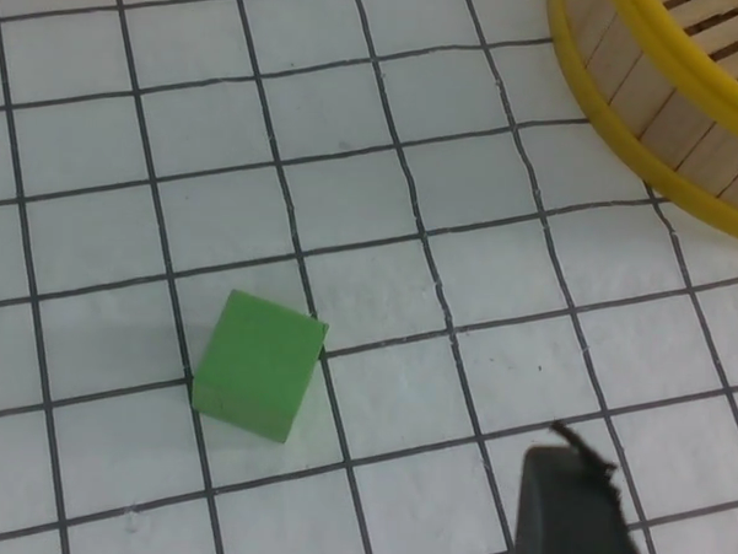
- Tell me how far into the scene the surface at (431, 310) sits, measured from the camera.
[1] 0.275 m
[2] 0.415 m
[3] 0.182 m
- [2] 0.415 m
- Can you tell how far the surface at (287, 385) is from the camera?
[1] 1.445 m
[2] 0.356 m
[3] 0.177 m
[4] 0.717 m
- [2] 0.356 m
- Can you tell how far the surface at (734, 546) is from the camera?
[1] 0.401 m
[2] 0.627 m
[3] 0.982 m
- [1] 0.401 m
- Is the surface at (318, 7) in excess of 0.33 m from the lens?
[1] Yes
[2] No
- [1] Yes
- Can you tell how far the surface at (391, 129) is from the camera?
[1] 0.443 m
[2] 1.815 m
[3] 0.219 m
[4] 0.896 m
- [1] 0.443 m
